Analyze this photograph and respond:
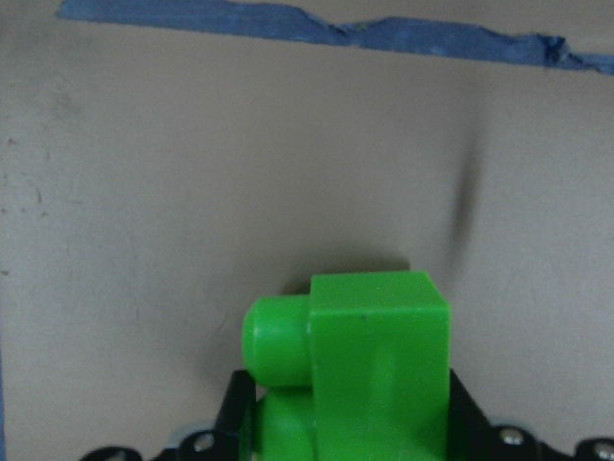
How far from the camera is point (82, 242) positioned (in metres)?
0.152

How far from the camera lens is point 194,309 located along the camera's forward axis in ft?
0.516

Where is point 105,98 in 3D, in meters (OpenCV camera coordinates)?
(-0.063, -0.041, 0.142)

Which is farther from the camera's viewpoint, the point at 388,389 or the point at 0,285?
the point at 0,285

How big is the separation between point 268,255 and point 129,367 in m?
0.065

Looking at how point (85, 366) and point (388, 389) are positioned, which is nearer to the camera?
point (388, 389)

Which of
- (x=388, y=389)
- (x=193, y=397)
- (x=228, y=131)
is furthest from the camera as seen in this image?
(x=193, y=397)

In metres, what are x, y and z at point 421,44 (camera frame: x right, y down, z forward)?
(0.035, -0.057, 0.139)

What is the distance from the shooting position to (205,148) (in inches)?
5.72

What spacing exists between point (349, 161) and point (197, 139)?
0.049 metres

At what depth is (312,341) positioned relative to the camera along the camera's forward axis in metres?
0.122

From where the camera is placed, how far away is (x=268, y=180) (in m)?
0.148

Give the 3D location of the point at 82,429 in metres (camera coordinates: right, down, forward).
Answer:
(-0.083, 0.074, 0.167)

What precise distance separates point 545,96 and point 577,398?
0.109 meters

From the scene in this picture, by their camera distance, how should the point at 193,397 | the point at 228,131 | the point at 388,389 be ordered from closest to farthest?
1. the point at 388,389
2. the point at 228,131
3. the point at 193,397

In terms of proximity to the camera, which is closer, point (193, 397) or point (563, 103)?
point (563, 103)

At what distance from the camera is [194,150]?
0.477 ft

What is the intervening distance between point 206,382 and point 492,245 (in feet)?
0.365

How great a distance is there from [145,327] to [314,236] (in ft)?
0.222

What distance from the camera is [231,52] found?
139 millimetres

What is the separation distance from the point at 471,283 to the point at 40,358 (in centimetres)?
15.4

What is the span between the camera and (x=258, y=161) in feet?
0.480

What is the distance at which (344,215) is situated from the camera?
5.92 inches
